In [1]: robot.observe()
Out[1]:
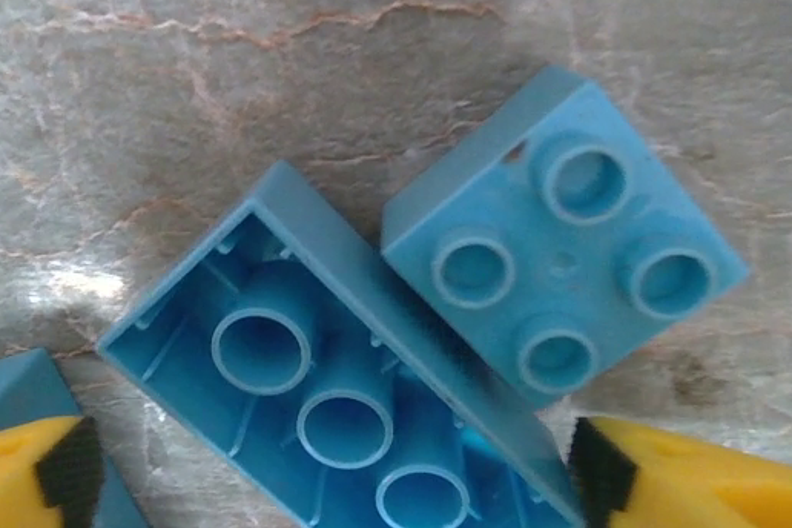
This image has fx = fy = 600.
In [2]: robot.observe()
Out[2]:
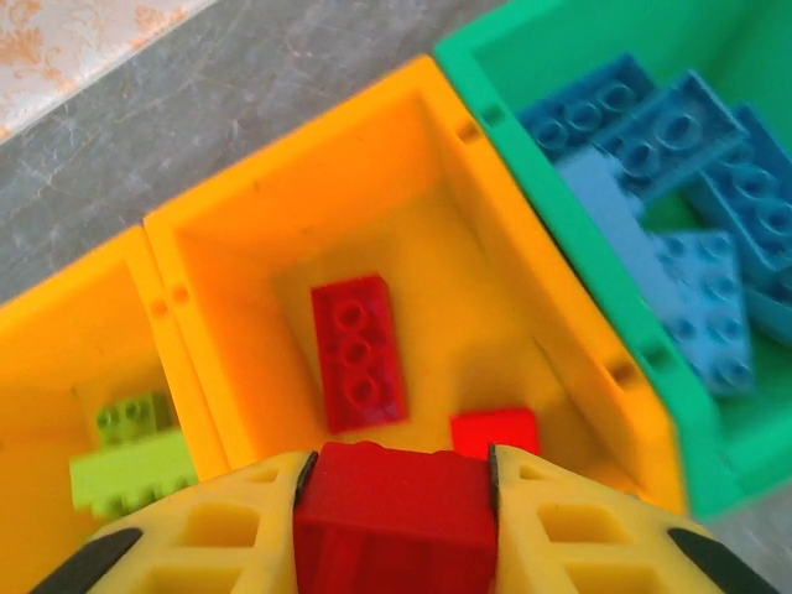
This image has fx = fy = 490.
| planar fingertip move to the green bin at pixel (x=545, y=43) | right by 2.0 inches; up by 3.1 inches |
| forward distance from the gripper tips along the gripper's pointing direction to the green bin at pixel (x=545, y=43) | 5.1 inches |
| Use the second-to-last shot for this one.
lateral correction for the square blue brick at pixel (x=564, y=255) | right |
